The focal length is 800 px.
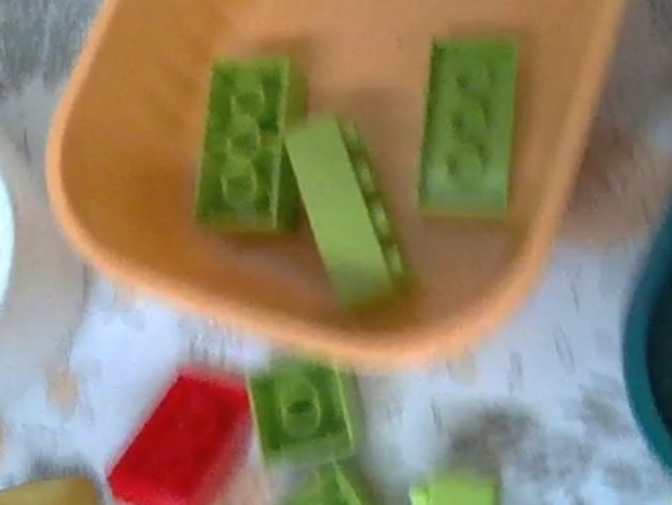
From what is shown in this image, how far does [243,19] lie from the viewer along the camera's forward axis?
318 millimetres

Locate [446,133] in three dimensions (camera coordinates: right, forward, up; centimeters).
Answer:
(3.9, 27.9, 4.2)

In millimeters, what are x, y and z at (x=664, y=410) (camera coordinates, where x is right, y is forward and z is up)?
(102, 244, -49)

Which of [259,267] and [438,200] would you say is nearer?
[438,200]

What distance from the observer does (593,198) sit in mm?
274

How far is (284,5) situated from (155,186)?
91 millimetres

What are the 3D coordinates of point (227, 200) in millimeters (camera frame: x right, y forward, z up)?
(-39, 286, 19)

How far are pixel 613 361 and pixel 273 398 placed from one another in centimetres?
11.3

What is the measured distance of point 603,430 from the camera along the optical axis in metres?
0.256

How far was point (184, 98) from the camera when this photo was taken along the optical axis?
0.305 m

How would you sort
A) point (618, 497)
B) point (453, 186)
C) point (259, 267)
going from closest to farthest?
point (618, 497) < point (453, 186) < point (259, 267)

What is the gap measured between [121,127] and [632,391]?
18.7 centimetres

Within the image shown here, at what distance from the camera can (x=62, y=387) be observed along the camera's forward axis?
31.1 cm

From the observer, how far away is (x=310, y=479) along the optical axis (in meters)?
0.277

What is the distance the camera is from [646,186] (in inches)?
10.63

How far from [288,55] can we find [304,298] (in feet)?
0.322

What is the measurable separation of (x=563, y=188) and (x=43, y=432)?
0.702ft

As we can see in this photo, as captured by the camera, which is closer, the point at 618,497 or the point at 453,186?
the point at 618,497

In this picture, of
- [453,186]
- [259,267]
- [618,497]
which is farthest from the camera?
[259,267]

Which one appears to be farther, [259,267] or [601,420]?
[259,267]

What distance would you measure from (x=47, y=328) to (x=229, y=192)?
81 millimetres

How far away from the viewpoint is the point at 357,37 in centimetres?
30.8

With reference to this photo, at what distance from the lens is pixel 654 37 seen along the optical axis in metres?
0.281
